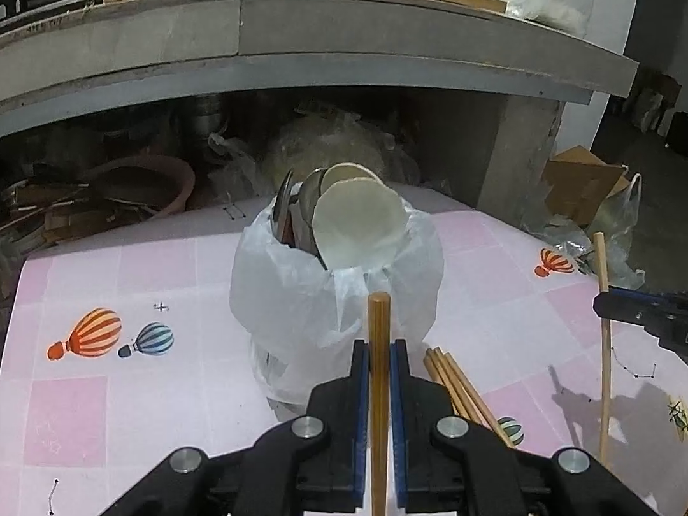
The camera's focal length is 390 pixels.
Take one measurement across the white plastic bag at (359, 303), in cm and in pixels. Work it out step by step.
Physical size ≈ 13.7 cm
Edges: (230, 307), (436, 302)
Size in the image = sqrt((436 - 230)^2 + (307 - 302)^2) = 206 px
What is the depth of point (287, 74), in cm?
37.9
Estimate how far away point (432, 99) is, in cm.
71.4
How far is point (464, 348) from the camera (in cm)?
39.4
